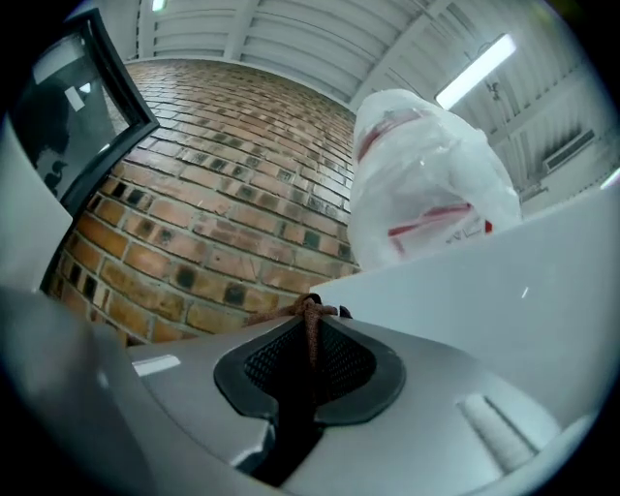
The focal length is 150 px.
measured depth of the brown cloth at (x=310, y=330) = 10.4 centimeters
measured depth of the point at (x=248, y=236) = 32.1 centimeters
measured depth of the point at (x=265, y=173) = 40.4 centimeters
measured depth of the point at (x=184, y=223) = 26.1 centimeters
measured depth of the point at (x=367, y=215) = 18.2 centimeters
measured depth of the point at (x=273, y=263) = 32.6 centimeters
